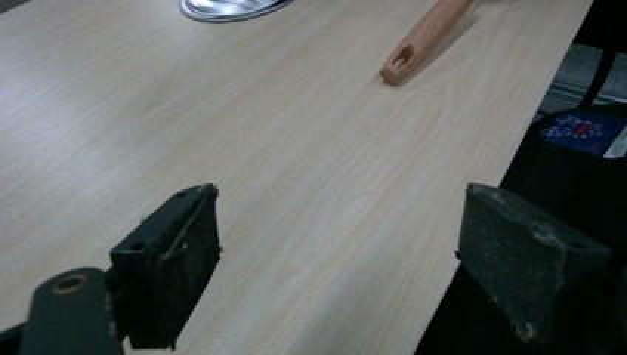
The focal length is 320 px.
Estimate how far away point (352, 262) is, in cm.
15.7
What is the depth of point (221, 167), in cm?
20.4
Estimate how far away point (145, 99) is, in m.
0.257
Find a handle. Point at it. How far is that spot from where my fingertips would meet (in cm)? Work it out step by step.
Where the fingertips would meet: at (340, 199), depth ≈ 11.4 cm
Handle: at (428, 33), depth ≈ 24.0 cm
Ahead = object depth - fingertip depth = 24.0 - 11.4 = 12.6 cm
Right of the fingertips ≈ 7.6 cm
Down from the fingertips ≈ -11.6 cm
Total distance = √(ahead² + right² + down²) = √(12.6² + 7.6² + (-11.6)²) = 18.7 cm
